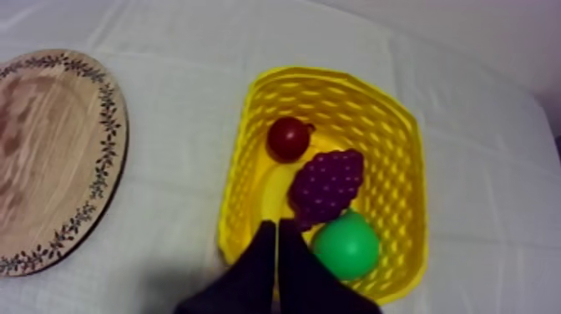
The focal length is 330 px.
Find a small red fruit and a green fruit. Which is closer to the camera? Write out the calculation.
Small red fruit: at (287, 138), depth ≈ 33.7 cm
Green fruit: at (346, 245), depth ≈ 28.4 cm
Comparison: 28.4 < 33.7
Closer: green fruit
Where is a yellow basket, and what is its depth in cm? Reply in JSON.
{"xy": [334, 79], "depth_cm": 31.5}
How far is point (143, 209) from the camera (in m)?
0.308
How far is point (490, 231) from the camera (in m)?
0.406
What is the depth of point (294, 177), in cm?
35.4
